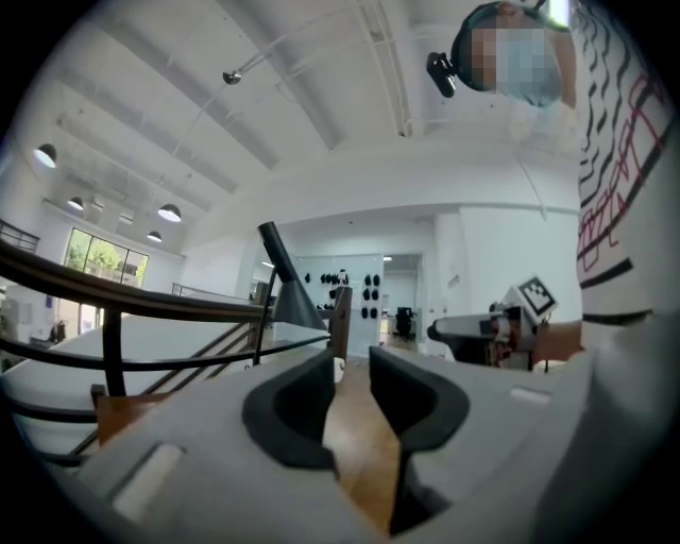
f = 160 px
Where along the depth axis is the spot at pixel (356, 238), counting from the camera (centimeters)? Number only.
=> 423
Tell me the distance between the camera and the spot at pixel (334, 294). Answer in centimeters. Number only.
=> 411
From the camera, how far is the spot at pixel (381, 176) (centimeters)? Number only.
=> 192
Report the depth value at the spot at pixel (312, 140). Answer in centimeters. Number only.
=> 243
